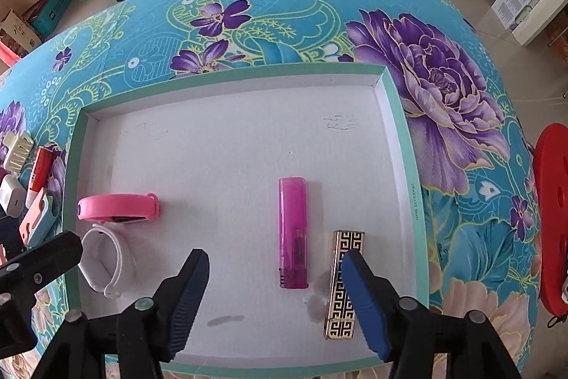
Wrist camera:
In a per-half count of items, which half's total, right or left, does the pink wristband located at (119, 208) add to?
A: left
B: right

A

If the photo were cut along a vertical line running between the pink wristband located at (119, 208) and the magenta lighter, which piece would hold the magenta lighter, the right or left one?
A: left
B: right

B

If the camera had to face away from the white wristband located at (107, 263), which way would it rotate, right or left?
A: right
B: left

A

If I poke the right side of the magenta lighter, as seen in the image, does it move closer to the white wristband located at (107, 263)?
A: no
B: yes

B

